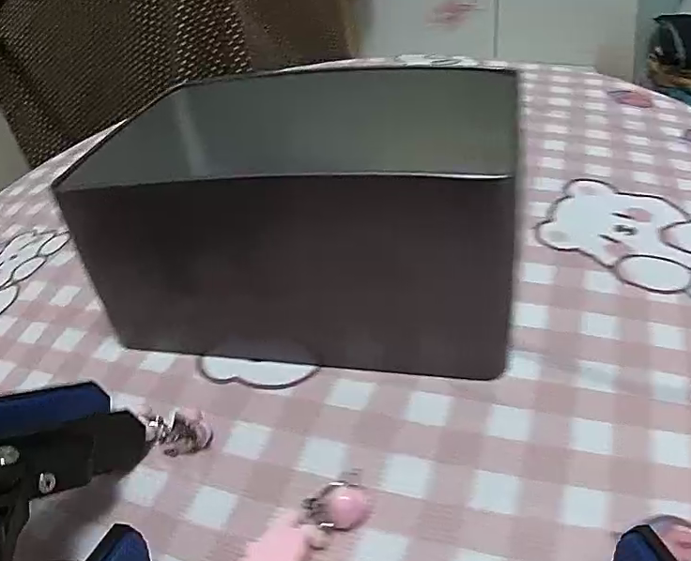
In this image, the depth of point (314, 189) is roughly 14.5 cm.
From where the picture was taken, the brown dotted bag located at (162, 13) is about 74.3 cm away.
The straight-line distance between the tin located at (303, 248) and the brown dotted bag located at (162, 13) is 74.2 cm.
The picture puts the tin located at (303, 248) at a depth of 15.7 cm.
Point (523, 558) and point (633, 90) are 35.6 cm apart.
